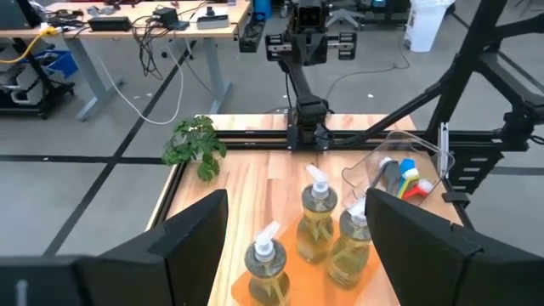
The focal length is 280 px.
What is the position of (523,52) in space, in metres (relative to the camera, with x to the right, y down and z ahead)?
(2.847, -1.183, 3.120)

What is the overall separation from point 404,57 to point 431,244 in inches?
143.06

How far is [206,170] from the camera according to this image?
74.2 cm

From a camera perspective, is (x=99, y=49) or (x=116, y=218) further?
(x=99, y=49)

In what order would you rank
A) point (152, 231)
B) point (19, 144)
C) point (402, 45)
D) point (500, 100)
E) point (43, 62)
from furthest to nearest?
point (402, 45)
point (43, 62)
point (500, 100)
point (19, 144)
point (152, 231)

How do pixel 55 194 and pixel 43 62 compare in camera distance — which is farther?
pixel 43 62

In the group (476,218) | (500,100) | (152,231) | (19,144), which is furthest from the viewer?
(500,100)

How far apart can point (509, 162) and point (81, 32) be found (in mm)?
3141

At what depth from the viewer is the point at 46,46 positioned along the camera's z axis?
3.08m

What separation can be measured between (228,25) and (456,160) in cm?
162.7

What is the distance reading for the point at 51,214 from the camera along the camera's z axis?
1.76 meters

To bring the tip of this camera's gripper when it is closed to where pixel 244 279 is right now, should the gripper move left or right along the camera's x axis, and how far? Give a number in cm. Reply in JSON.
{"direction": "left", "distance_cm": 6.6}

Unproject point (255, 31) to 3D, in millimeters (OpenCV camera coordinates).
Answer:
(-150, -982, 2177)

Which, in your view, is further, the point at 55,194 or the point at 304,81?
the point at 55,194

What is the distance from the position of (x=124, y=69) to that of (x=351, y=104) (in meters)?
2.61

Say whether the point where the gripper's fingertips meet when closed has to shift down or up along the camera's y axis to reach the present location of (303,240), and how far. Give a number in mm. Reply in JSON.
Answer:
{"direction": "down", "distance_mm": 153}

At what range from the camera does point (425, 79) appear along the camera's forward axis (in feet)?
9.20

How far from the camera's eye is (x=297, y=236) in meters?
0.58

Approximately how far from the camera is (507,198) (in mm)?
1703

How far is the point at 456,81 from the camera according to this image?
0.66 meters

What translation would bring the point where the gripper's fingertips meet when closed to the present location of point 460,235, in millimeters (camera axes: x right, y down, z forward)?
(36, 1, -41)

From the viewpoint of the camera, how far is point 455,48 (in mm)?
3312

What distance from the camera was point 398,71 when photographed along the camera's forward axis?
2.94 m

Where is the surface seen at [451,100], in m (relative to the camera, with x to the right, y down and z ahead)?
(0.456, -0.141, 0.702)

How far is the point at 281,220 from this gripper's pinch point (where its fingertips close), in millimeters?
585

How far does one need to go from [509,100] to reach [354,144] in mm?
455

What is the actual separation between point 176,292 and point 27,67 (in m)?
3.23
